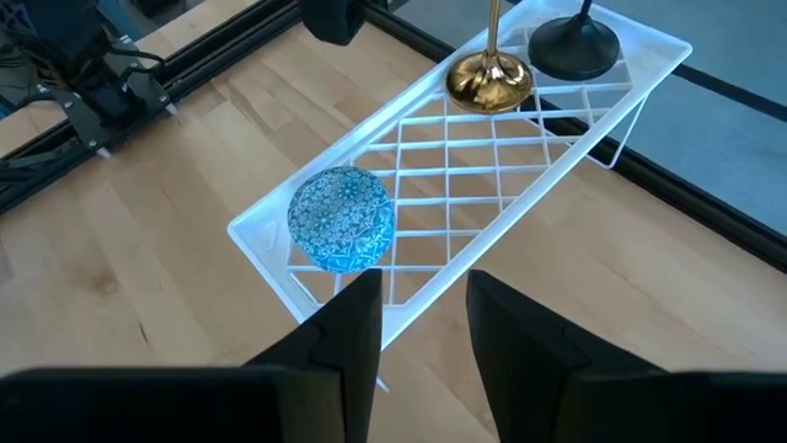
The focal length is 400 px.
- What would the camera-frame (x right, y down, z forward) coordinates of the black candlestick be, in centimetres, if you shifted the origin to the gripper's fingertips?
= [13.0, -15.3, 19.6]
